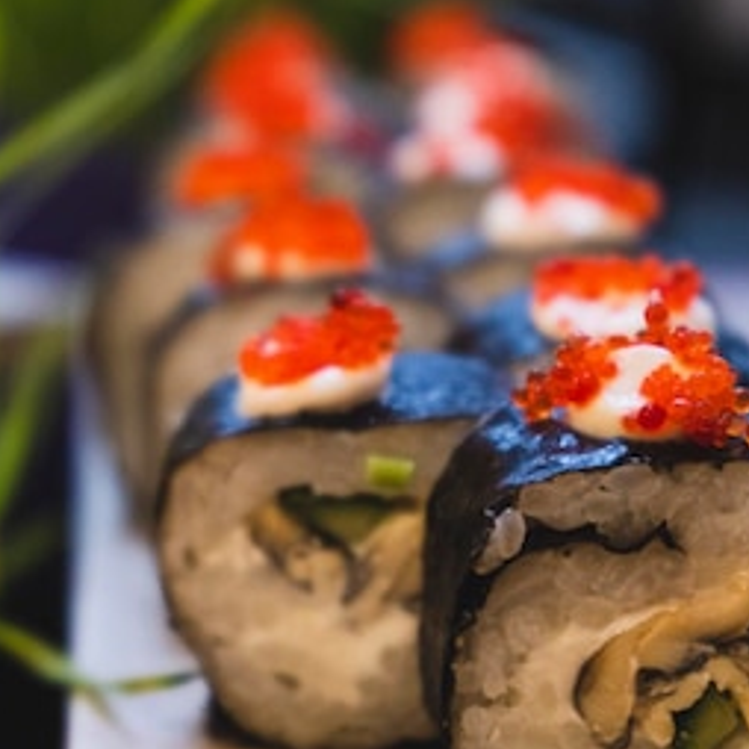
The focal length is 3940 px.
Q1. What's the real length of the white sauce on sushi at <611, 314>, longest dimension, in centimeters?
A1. 1.9 cm

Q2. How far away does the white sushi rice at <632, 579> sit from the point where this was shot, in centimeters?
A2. 37.4 cm

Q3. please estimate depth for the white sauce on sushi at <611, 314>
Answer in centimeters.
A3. 41.7 cm

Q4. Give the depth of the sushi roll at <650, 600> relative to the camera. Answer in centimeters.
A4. 37.4 cm

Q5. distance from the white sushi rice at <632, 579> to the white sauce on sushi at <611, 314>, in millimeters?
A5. 50 mm

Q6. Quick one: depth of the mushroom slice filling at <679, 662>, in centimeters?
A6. 37.6 cm

